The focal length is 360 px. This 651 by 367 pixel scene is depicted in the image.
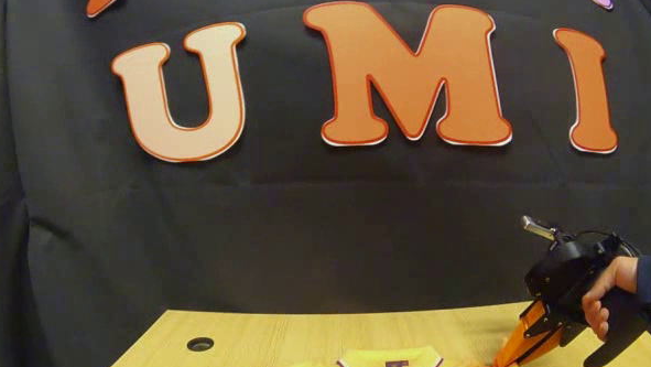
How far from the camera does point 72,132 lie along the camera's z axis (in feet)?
2.272

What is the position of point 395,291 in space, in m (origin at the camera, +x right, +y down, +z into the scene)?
(0.160, 0.247, 0.712)

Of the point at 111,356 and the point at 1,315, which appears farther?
the point at 111,356

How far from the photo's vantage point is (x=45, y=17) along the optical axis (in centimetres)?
66.2

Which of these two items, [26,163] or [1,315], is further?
[26,163]

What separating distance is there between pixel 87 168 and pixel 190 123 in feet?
0.971

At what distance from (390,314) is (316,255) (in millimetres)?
224

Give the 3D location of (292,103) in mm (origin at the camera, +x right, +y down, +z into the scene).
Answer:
(-56, -178, 673)

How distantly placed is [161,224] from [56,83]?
51.7 centimetres

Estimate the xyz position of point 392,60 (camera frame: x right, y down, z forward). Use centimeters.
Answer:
(14.5, -27.0, 64.5)

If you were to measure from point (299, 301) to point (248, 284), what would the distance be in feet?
0.393

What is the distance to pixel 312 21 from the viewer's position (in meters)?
0.654

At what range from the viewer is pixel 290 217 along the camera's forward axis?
70.5cm

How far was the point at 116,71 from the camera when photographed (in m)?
0.694

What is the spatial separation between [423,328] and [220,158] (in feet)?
1.869

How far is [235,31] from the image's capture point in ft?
2.182

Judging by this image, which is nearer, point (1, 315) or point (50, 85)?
point (1, 315)

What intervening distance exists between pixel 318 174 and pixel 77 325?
2.425 feet

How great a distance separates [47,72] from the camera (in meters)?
0.675

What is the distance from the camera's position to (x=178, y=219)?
71.6 cm

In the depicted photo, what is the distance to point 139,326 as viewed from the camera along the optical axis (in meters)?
0.717
